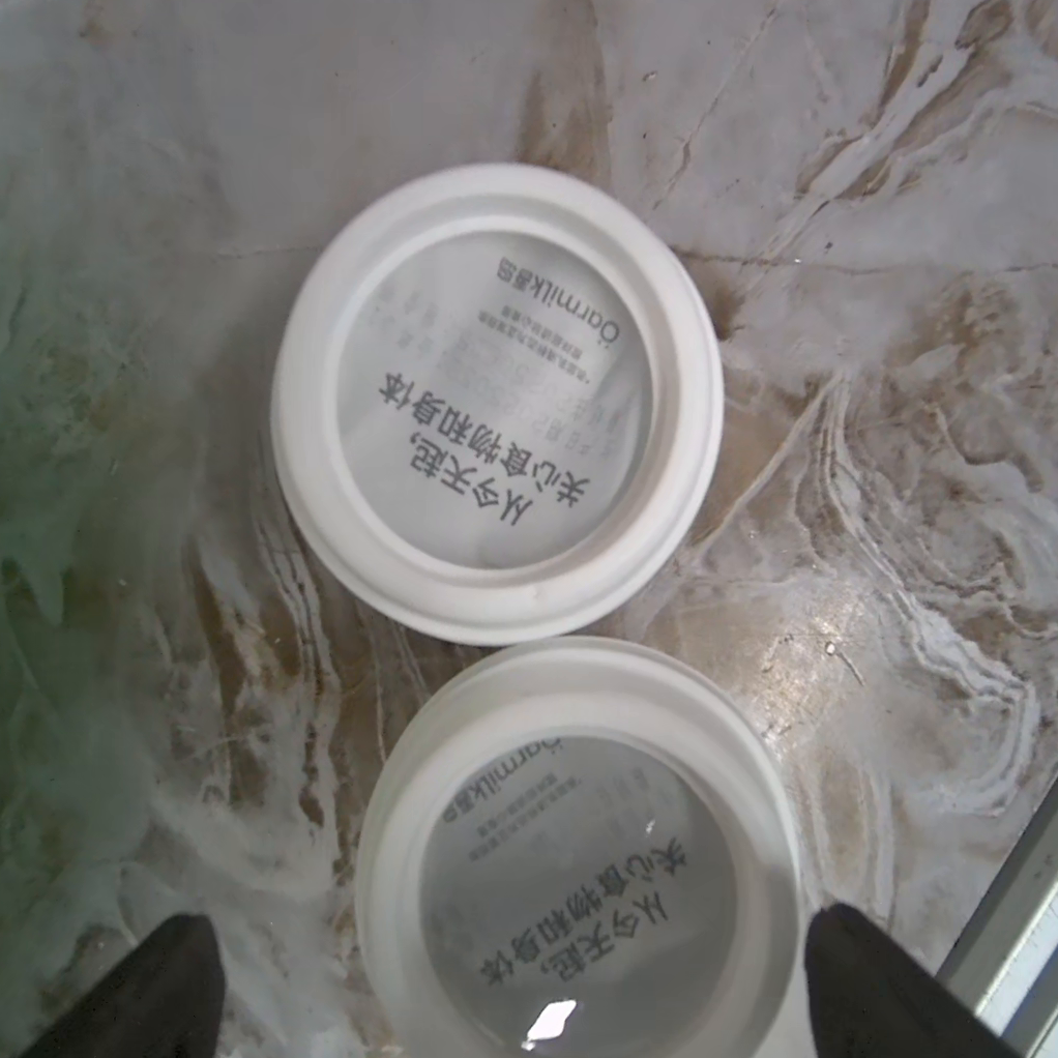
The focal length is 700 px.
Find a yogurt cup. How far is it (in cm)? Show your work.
Position in the image: (498, 372)
Edge pixels: (295, 304), (699, 505)
Apparent size = √((699 - 295)² + (505 - 304)²) = 451 px
Real size ≈ 6.6 cm
Distance = focal length × real size / apparent size = 700 × 6.6 / 451 = 10.2 cm
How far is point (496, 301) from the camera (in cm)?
10.9
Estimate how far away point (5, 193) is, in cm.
18.3
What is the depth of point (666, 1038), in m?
0.107
